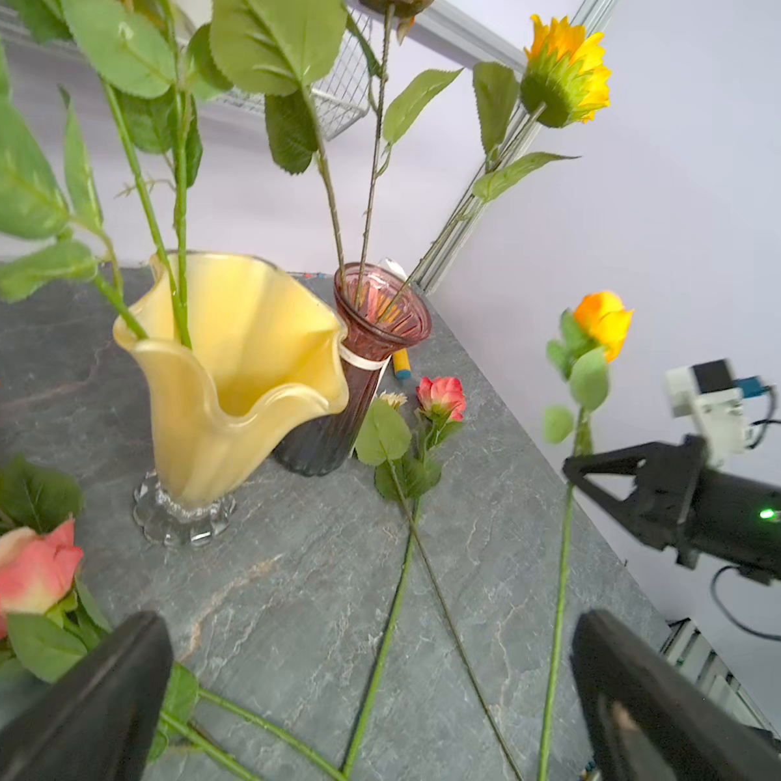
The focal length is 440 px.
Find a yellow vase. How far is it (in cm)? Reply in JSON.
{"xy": [260, 378], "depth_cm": 34.6}
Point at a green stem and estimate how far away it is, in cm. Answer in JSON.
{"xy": [251, 717], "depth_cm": 33.5}
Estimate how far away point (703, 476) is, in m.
0.294
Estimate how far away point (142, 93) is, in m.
0.233
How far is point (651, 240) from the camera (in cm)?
63.3
